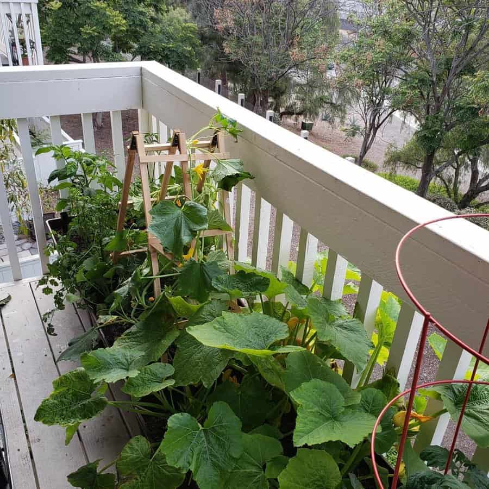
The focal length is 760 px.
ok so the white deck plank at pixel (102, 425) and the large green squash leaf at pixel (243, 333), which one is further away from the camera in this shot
the white deck plank
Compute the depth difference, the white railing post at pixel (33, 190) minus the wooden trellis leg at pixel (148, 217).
93 cm
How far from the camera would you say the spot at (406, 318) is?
239 cm
